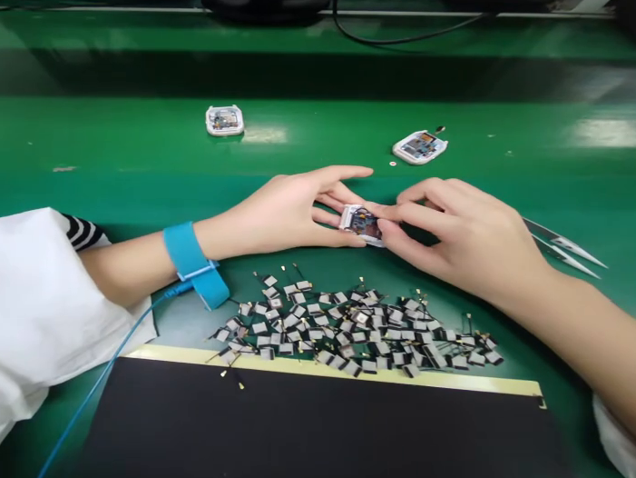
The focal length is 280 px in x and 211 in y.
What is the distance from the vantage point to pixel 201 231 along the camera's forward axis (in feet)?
0.560

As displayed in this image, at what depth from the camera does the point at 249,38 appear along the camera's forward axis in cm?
40.8

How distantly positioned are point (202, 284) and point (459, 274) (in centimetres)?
16.2

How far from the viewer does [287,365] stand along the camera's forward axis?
19.0cm

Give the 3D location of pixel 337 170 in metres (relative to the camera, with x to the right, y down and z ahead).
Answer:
(0.013, -0.065, 0.201)

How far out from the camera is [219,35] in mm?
394

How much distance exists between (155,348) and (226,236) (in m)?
0.106

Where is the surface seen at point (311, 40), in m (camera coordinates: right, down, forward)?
(-0.009, -0.438, 0.426)

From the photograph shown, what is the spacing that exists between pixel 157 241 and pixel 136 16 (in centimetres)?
53.0

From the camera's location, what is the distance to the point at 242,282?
8.18 inches

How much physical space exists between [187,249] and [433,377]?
0.184m

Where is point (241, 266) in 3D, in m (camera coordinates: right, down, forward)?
(-0.059, 0.027, 0.212)

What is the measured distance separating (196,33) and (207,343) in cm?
59.4

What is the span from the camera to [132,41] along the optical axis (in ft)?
1.295

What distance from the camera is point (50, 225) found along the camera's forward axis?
0.120 meters

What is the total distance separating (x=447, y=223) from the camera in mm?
189

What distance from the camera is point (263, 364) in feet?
0.613
